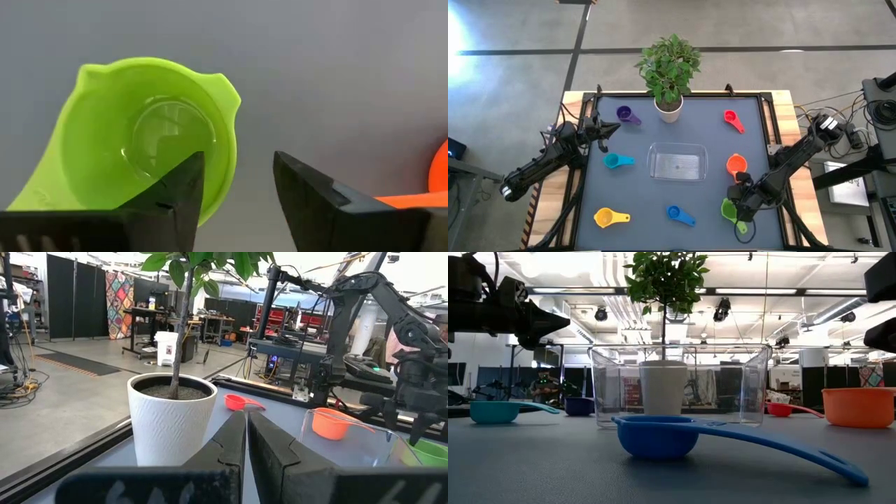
> Is the gap between the camera and the green cup at (143, 137) smaller than 30 centimetres?
Yes
> quick check: the spot at pixel (184, 208) or the spot at pixel (346, 15) closer to cam?
That would be the spot at pixel (184, 208).
> Figure out whether the spot at pixel (301, 47) or the spot at pixel (53, 189) is nearer the camera.
The spot at pixel (53, 189) is closest.
